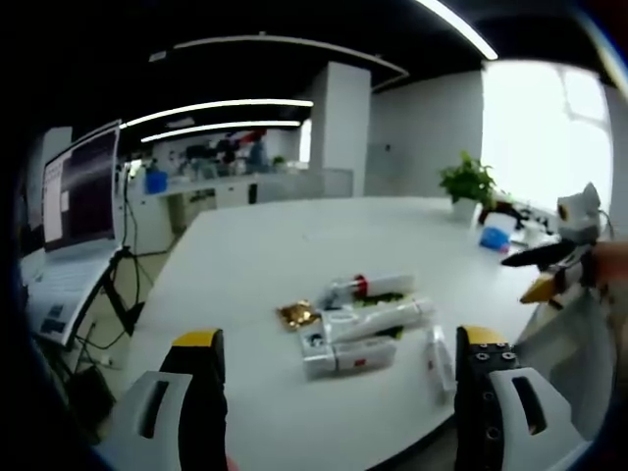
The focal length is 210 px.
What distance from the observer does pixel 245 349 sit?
0.836 ft

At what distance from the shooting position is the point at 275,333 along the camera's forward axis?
0.968ft

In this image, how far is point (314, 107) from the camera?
104.28 inches

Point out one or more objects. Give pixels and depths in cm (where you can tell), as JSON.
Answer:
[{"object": "long white tube", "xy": [377, 318], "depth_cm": 30.5}, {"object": "potted plant", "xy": [466, 183], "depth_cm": 87.9}, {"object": "gold sachet", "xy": [295, 315], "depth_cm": 33.4}, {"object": "red band", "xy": [361, 286]}, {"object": "white table", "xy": [264, 255], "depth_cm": 53.5}, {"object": "small bottle", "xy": [438, 358], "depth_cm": 21.8}]

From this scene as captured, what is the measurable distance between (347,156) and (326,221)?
2.28 m

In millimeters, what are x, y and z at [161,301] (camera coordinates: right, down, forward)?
(-358, 125, 308)

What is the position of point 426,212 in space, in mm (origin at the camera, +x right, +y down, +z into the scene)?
(521, -164, 1088)

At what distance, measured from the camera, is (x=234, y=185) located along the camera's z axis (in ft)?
6.75

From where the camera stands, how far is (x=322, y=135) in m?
2.59

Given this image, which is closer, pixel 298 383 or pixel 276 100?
pixel 298 383

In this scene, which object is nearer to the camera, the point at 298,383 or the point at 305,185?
the point at 298,383

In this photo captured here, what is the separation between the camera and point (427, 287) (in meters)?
0.42

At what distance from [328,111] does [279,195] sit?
1854 millimetres

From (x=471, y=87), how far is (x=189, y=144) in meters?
5.87

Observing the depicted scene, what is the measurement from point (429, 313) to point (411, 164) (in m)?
2.95

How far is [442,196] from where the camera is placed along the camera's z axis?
8.101ft

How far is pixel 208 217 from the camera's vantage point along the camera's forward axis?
858mm

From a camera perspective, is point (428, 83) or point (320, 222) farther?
point (428, 83)
